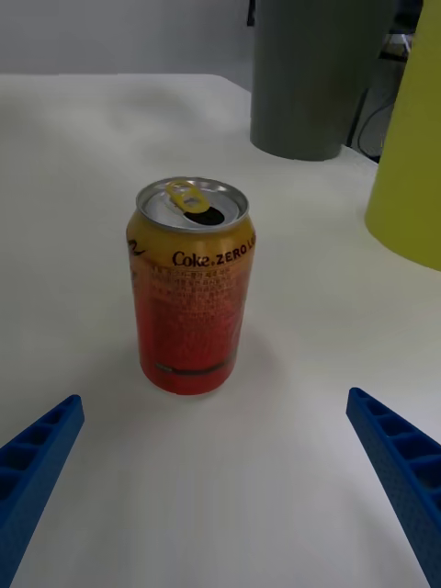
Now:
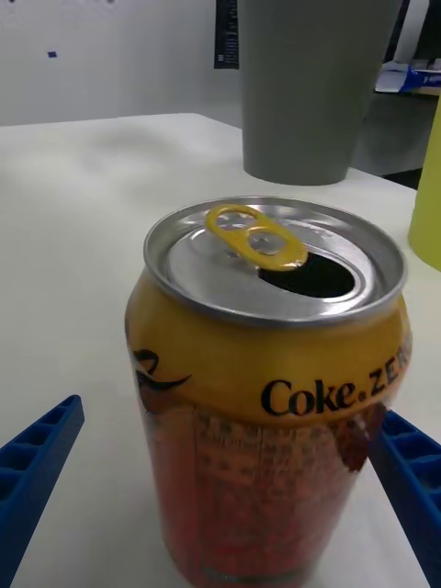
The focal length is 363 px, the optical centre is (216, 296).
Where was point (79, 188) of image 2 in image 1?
[104, 144]
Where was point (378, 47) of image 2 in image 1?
[371, 45]
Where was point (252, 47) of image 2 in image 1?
[263, 32]
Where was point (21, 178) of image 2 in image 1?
[56, 129]
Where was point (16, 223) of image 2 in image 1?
[52, 170]
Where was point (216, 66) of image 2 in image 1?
[249, 23]
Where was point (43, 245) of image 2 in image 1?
[73, 190]
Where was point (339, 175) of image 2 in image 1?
[330, 155]
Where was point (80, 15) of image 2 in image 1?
out of view
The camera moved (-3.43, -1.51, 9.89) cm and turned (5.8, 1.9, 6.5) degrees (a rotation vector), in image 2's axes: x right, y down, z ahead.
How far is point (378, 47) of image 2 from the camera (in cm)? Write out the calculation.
In image 1: (371, 45)
Lens distortion: too large to triangulate
Estimated depth ≈ 41.4 cm
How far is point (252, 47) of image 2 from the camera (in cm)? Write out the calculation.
In image 1: (263, 32)
Lens distortion: too large to triangulate
Estimated depth ≈ 44.8 cm
